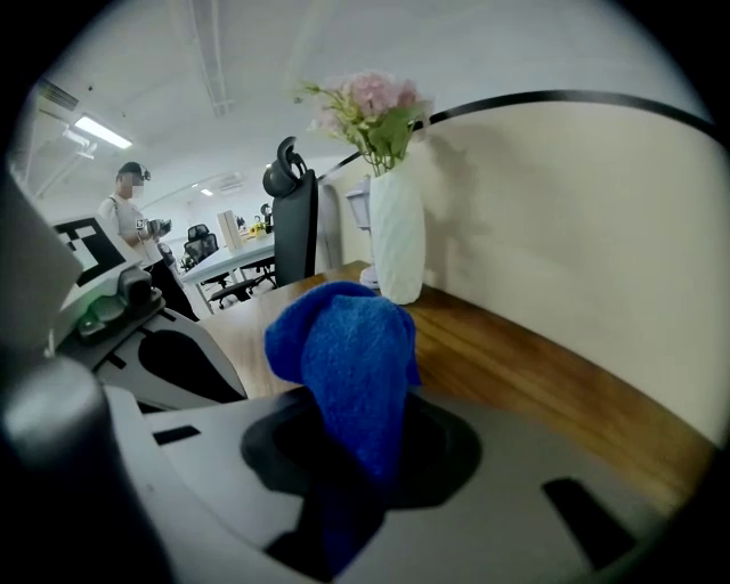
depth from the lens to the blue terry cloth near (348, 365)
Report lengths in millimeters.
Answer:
Around 71 millimeters.
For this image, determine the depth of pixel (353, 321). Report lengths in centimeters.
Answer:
Around 8.1 centimeters.
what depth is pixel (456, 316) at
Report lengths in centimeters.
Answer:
Around 21.5 centimeters.
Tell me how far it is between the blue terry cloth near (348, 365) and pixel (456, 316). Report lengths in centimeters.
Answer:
Around 19.4 centimeters.
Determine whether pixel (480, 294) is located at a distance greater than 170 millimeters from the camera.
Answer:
Yes.
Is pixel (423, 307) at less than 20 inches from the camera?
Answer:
Yes.
